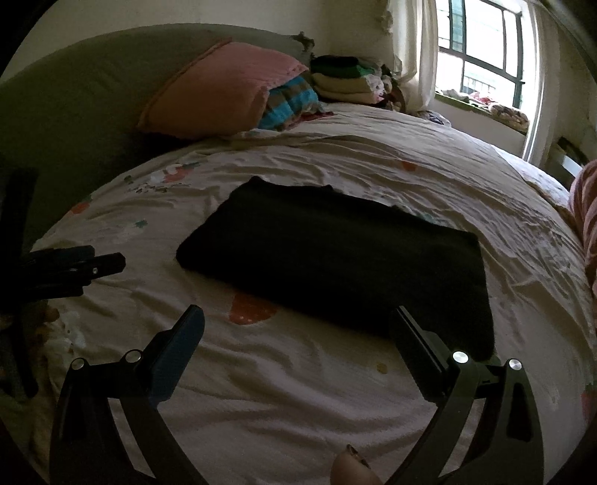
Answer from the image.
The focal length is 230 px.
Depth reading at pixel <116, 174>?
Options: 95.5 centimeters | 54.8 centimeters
54.8 centimeters
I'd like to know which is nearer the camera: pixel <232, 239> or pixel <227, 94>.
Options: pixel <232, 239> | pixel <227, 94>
pixel <232, 239>
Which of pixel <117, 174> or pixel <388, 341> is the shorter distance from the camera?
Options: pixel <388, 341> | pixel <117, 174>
pixel <388, 341>
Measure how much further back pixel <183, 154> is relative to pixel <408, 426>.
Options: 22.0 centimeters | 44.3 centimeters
44.3 centimeters
